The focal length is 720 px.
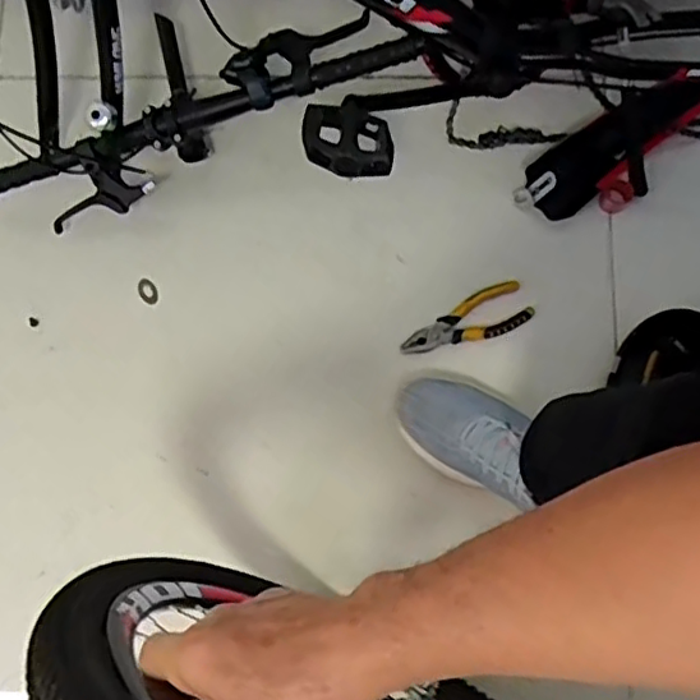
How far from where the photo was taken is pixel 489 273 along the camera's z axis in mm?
860

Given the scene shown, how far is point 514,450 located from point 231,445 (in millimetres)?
320

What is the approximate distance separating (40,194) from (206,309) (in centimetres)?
25.0

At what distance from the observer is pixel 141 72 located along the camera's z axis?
863 mm

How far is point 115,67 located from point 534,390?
57.9 cm

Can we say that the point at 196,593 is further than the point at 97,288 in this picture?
No

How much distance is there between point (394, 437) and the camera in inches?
32.69

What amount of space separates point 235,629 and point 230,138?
2.137 ft

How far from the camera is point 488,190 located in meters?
0.858

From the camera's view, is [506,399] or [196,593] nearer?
[196,593]

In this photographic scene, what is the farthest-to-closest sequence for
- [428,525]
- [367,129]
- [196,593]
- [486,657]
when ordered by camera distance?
[428,525], [367,129], [196,593], [486,657]

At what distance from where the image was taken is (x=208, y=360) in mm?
854

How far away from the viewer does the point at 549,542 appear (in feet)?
0.972

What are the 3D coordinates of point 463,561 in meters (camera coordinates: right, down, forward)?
(0.051, 0.095, 0.322)

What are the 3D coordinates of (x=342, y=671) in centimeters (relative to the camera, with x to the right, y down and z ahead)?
(-0.3, 14.6, 32.7)

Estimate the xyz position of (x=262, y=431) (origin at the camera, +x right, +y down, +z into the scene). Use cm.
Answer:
(-10.2, 9.4, 83.2)

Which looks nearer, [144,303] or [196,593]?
[196,593]

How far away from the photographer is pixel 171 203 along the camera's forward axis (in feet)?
2.872

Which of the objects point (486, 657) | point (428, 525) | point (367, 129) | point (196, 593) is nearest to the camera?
point (486, 657)

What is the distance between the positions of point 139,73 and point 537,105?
0.474m

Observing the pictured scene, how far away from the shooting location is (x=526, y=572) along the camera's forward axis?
29.6 cm

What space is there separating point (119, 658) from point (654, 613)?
31.5 cm

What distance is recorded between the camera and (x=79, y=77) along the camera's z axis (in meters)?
0.867
